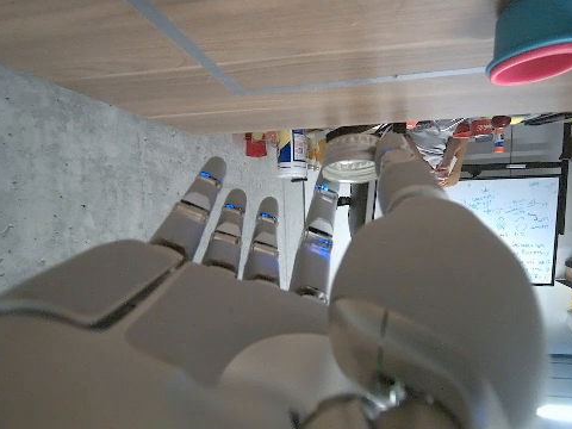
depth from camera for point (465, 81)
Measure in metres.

0.367 m.

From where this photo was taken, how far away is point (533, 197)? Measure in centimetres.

Maybe 169.7 cm.

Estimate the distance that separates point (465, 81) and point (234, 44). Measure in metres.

~0.328 m

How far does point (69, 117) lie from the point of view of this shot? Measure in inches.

Point (69, 117) sits about 16.4 in away.

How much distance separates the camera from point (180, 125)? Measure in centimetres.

60.4 cm.

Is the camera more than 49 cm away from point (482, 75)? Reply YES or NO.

NO

